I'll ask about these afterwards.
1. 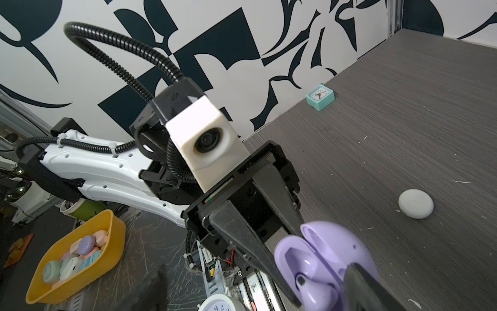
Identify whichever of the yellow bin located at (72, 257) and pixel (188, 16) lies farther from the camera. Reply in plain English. The more distant is the yellow bin located at (72, 257).
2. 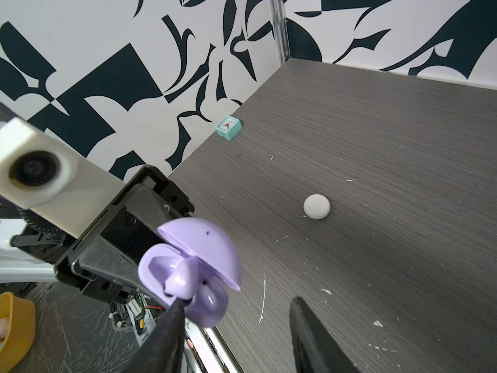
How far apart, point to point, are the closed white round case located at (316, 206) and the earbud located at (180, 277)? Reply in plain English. About 14.4 inches, straight-line.
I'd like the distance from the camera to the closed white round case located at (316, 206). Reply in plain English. About 16.4 inches.
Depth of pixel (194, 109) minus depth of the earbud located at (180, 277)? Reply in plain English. Approximately 23.4 inches.
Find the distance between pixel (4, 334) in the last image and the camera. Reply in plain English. 18.1 inches from the camera.
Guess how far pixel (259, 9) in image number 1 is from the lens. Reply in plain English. It's roughly 22.2 inches from the lens.
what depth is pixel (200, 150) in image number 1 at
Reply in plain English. It's about 5.3 inches away.
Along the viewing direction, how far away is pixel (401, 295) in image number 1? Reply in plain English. The depth is 12.5 inches.
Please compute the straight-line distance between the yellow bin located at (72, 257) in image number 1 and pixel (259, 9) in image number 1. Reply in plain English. Roughly 31.9 inches in a straight line.
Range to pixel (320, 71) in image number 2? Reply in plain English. Its depth is about 27.0 inches.
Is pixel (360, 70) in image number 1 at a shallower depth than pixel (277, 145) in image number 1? no
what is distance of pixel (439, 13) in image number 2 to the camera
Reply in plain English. The camera is 18.8 inches from pixel (439, 13) in image number 2.
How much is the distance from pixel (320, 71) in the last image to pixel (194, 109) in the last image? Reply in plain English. It's about 16.6 inches.
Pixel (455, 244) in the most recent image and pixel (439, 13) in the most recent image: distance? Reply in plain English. My estimate is 18.3 inches.
